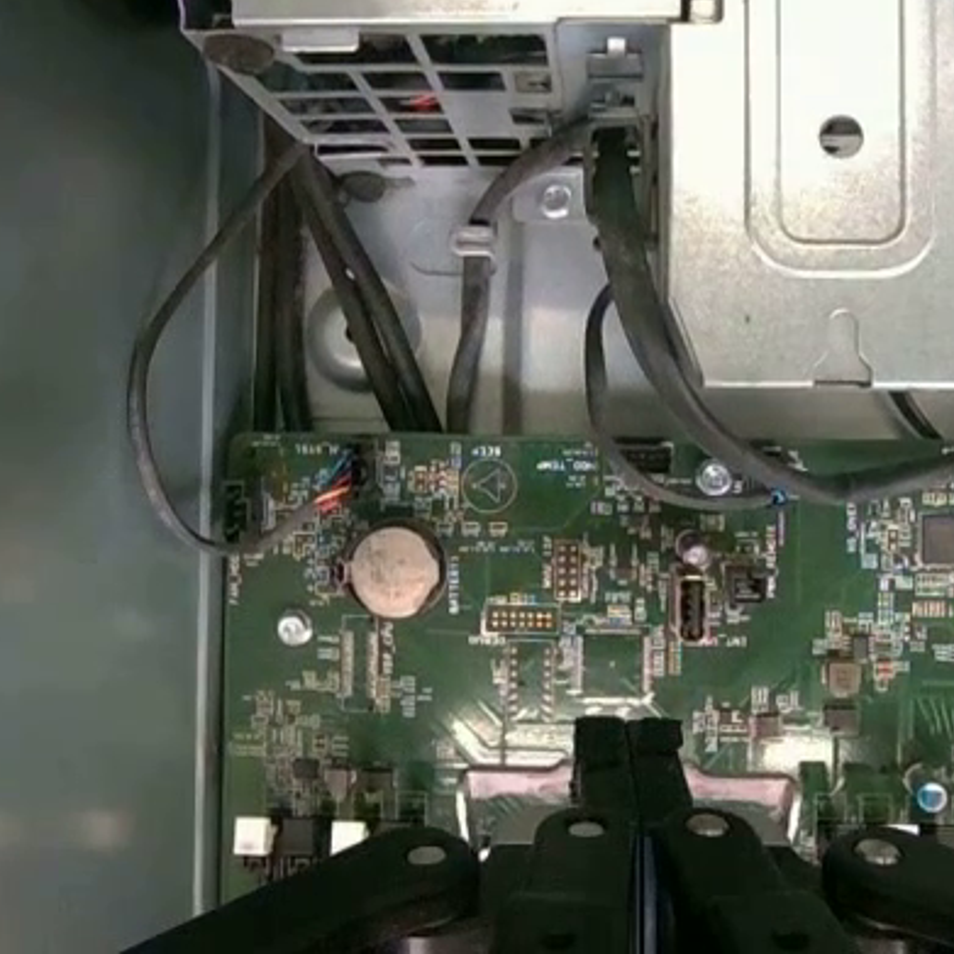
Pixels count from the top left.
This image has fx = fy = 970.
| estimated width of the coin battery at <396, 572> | 2.3 centimeters |
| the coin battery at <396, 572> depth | 21.3 centimeters |
